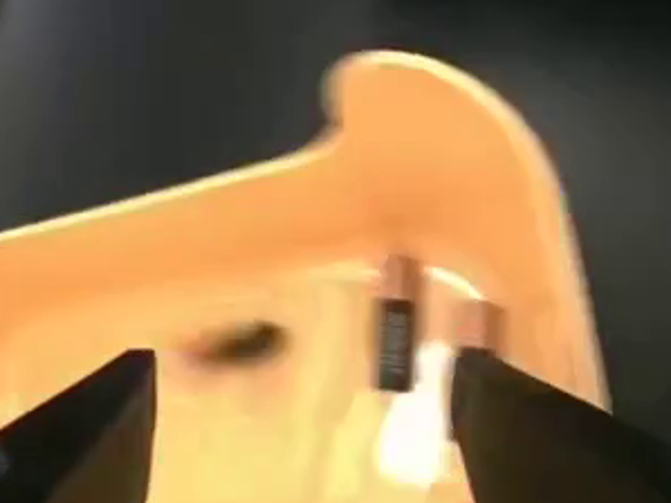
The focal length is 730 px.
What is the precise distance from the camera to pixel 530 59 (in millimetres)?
299

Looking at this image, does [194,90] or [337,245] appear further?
[194,90]

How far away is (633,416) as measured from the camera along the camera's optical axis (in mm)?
259

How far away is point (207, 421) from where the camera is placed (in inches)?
11.24

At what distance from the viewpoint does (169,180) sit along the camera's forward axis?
341 mm

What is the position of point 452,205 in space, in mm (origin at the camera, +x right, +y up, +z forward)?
(36, 15, 241)

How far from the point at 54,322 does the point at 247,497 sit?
0.112m

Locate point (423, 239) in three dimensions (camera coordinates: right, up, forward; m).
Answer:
(0.030, 0.004, 0.262)

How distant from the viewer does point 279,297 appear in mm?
285

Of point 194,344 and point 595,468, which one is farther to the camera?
point 194,344

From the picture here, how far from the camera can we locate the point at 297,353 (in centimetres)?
27.9

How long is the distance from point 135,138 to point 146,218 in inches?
4.73

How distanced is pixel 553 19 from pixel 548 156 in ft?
0.185

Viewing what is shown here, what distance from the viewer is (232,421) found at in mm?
283

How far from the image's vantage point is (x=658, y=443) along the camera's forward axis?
3.17 inches

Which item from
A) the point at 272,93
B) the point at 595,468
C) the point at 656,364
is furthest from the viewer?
the point at 272,93

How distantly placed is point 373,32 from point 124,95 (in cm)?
13.1
